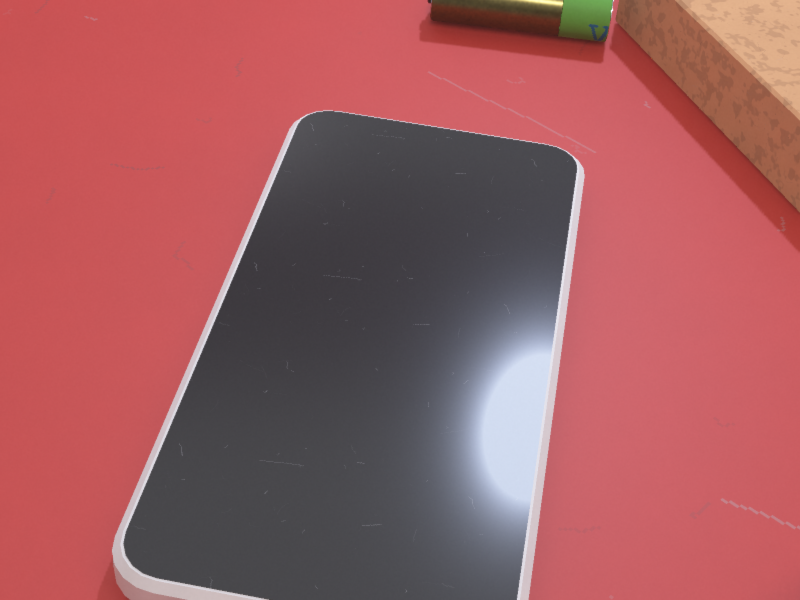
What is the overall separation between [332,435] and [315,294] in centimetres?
4.0

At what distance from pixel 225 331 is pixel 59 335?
0.036 m

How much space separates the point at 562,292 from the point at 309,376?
0.198ft

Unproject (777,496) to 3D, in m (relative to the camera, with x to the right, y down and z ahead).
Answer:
(0.073, 0.038, 0.269)

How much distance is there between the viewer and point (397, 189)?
0.321 metres

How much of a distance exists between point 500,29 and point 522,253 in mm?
111

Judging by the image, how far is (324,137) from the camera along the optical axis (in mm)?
335

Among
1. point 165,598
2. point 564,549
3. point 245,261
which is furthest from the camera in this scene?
point 245,261

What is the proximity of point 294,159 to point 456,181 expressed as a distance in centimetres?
3.8

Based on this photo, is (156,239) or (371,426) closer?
(371,426)

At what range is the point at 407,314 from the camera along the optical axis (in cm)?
28.9

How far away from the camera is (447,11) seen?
0.388 metres

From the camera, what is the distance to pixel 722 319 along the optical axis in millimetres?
307

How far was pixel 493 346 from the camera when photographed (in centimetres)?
28.3

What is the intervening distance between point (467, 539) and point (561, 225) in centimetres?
9.5

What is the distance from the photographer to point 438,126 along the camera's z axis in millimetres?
356

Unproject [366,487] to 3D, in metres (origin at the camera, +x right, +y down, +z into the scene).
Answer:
(-0.006, 0.034, 0.252)

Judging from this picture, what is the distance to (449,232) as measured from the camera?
1.018ft

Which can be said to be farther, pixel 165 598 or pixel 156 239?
pixel 156 239

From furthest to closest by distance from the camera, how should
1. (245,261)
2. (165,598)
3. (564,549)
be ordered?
1. (245,261)
2. (564,549)
3. (165,598)

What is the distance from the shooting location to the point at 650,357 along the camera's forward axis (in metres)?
0.296

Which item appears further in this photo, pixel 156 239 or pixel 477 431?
pixel 156 239

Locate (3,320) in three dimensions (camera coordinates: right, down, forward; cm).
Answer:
(-8.3, 0.4, 29.1)
